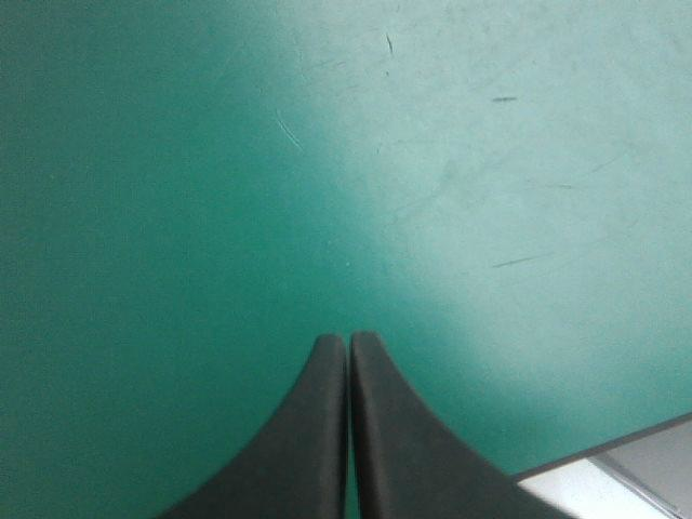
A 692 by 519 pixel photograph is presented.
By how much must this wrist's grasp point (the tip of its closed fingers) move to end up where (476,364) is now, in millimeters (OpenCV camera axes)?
(45, 14, 65)

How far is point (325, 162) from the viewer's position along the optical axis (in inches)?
8.05

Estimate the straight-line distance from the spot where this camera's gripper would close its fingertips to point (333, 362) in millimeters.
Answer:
21

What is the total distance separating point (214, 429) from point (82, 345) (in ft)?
0.21

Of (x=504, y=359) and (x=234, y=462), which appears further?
(x=504, y=359)

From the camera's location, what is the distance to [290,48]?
0.21m

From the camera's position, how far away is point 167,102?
0.22 meters

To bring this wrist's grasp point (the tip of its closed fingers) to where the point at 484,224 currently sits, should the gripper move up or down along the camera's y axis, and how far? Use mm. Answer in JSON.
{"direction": "up", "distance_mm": 35}

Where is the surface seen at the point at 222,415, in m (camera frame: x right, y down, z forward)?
(-0.044, 0.067, 0.198)

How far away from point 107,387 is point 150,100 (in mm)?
115

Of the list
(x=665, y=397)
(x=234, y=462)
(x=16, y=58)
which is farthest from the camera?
(x=16, y=58)

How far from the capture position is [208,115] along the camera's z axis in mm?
215

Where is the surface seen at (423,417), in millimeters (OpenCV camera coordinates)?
(12, 28, 82)

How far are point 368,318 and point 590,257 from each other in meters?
0.08

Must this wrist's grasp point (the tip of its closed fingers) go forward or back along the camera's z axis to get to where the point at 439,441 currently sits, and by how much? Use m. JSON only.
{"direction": "back", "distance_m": 0.045}

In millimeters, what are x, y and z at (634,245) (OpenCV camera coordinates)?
(99, 4, 182)

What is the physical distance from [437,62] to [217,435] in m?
0.16

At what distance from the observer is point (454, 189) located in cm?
19.5

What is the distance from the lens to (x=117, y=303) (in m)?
0.21

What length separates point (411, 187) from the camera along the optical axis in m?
0.20

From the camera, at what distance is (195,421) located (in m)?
0.20

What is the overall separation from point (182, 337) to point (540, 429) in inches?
5.18

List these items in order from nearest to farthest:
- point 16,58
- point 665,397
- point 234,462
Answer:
point 234,462, point 665,397, point 16,58

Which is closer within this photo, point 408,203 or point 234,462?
point 234,462

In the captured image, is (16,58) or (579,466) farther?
(16,58)

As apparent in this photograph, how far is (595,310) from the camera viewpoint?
7.16 inches

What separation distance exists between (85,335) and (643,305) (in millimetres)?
203
